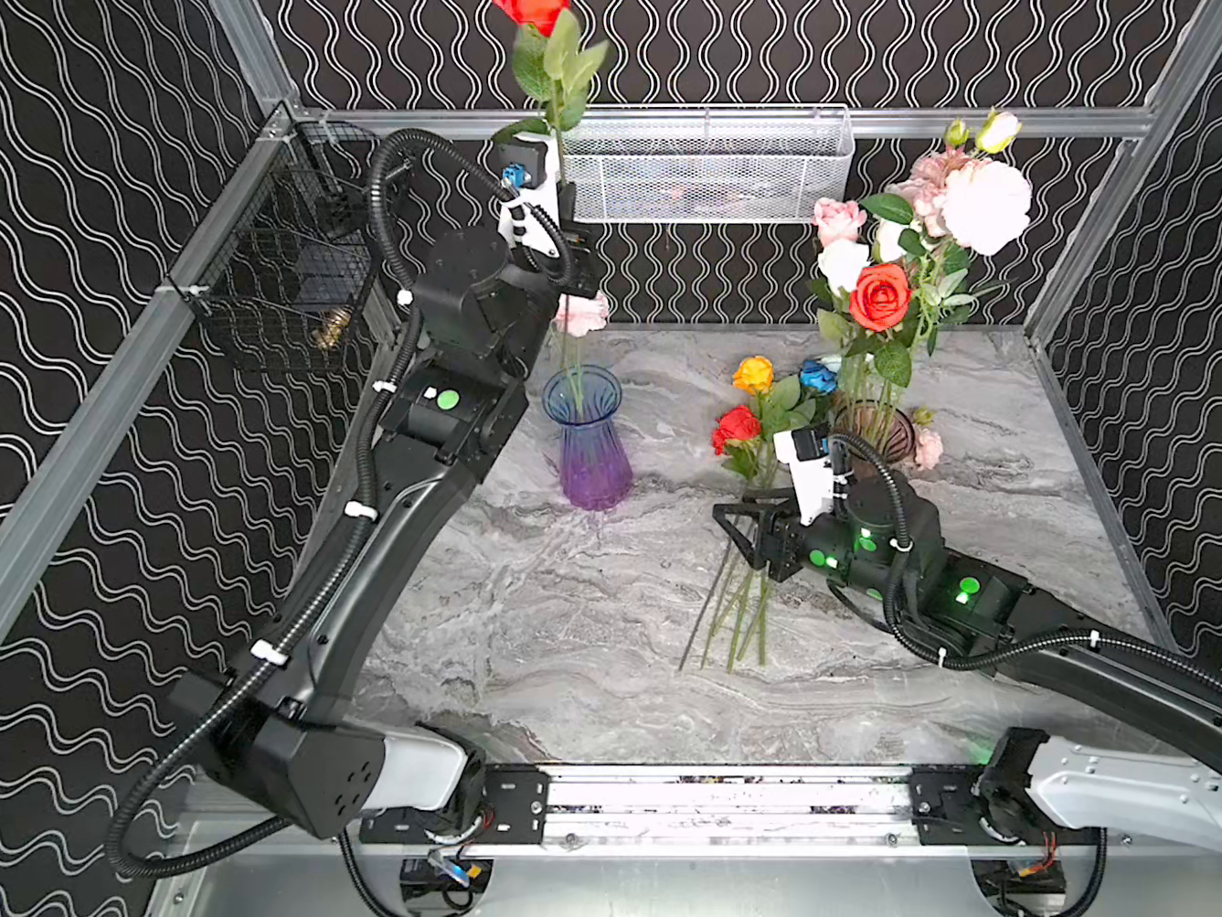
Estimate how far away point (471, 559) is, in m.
0.952
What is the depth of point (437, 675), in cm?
85.3
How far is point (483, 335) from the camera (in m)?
0.479
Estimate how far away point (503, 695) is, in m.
0.840
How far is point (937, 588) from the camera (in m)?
0.582
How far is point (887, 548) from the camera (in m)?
0.537
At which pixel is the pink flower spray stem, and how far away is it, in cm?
(894, 269), 63.5 cm
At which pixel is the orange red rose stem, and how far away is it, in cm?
(881, 295), 63.6 cm
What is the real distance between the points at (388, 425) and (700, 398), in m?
0.693
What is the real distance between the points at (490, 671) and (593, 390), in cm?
37.5
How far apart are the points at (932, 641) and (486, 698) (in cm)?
55.0
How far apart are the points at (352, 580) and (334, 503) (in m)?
0.702
